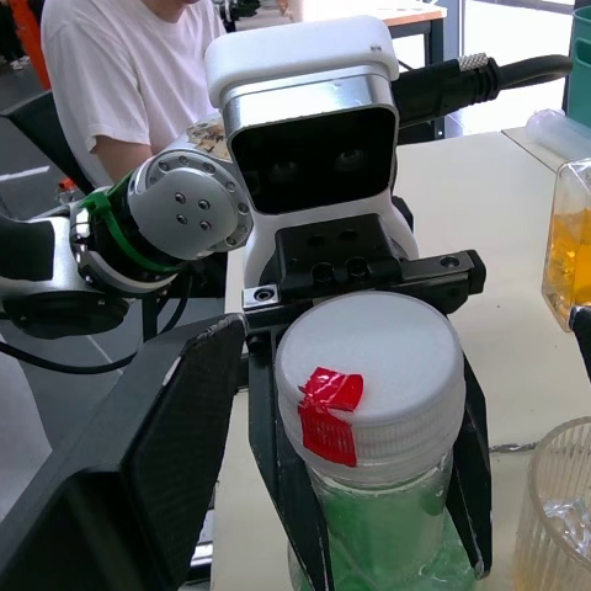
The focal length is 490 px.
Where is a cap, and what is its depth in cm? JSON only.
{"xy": [383, 337], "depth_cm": 9.5}
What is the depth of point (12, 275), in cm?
26.0
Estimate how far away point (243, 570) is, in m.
0.244
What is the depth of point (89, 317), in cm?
28.4
